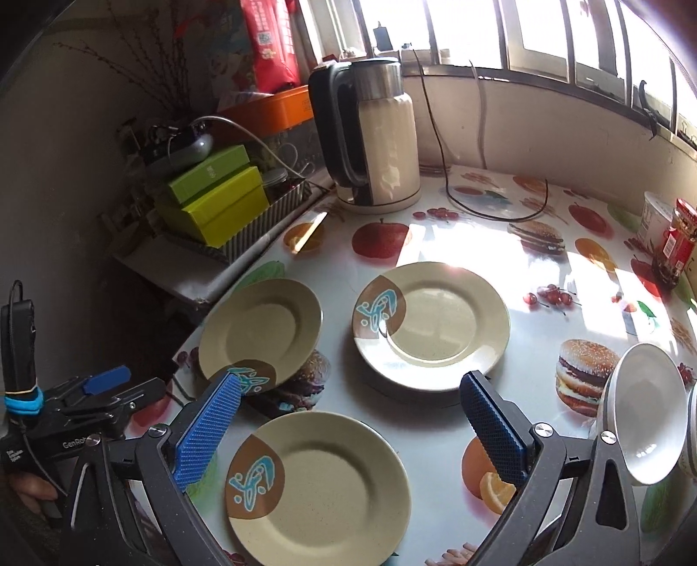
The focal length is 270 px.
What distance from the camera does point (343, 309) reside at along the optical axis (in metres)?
0.29

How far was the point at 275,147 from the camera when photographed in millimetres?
467

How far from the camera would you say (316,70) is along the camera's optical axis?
22.2cm

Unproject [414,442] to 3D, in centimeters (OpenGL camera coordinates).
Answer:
(5.2, -11.5, -18.2)

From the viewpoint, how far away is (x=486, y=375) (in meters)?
0.20

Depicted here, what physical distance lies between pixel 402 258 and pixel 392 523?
28.0 cm

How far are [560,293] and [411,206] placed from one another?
260 millimetres

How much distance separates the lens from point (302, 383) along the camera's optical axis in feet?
0.78

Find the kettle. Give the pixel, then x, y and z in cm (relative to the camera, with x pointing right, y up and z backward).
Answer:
[370, 135], at (3.1, 21.4, -31.2)

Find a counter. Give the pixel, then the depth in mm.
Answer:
(458, 244), 321 mm

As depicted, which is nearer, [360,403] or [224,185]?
[360,403]

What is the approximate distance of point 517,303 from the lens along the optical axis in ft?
0.80

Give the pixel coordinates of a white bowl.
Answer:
[645, 414]

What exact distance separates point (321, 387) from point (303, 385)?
1.8cm

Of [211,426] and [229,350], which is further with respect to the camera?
[229,350]

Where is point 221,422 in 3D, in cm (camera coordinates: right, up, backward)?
(-4.9, -4.9, -8.6)

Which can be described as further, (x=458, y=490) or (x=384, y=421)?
(x=384, y=421)

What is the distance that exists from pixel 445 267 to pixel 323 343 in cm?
15.2

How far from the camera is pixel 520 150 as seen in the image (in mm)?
401

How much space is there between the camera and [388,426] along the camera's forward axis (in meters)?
0.20
